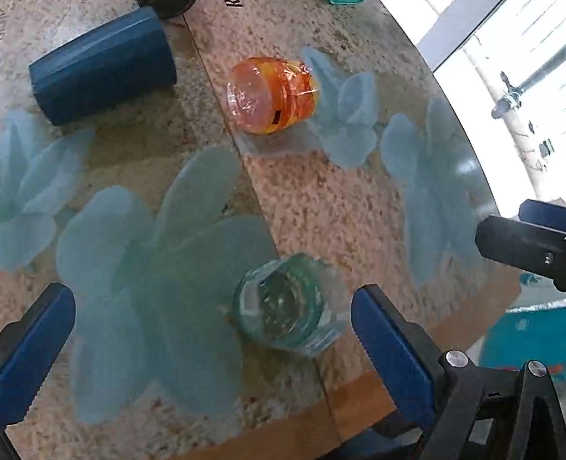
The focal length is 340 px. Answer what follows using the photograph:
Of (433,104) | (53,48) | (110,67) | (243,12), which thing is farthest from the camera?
(433,104)

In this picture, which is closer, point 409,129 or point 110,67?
point 110,67

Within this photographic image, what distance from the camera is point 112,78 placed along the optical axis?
0.209m

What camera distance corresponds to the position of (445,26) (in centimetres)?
61.0

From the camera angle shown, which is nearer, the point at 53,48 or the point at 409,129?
the point at 53,48

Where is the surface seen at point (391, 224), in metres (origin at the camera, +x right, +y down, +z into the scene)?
(0.107, -0.003, 0.318)

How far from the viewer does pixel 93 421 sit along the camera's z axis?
19.6 centimetres

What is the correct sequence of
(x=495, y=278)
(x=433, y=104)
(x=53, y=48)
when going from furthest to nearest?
1. (x=433, y=104)
2. (x=495, y=278)
3. (x=53, y=48)

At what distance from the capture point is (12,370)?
6.0cm

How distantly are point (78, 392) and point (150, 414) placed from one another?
0.058 meters

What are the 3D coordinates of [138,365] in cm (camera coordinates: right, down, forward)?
(-10.3, 10.5, 21.9)

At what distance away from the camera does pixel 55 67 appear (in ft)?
0.611

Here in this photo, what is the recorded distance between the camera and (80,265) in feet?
0.718

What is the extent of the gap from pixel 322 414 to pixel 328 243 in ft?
0.496

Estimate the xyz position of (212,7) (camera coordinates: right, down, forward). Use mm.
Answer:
(-70, -250, 311)

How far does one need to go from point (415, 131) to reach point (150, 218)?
30.6 cm

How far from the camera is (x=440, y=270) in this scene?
0.330 metres

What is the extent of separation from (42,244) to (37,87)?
124 mm

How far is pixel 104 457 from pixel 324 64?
1.431 feet

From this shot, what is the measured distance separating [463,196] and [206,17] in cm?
36.5

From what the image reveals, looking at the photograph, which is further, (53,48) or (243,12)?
(243,12)

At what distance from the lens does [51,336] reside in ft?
0.279

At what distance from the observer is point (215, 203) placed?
0.265 m
